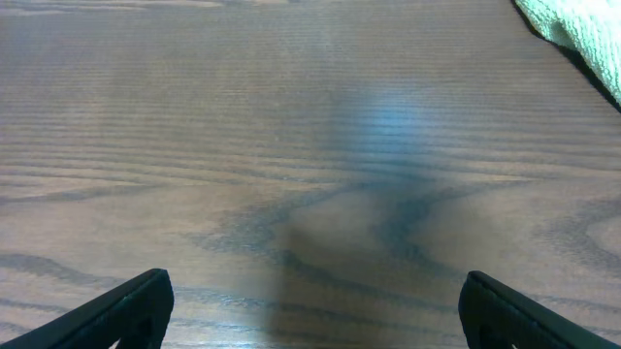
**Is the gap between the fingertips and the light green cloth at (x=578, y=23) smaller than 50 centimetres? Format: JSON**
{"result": true}

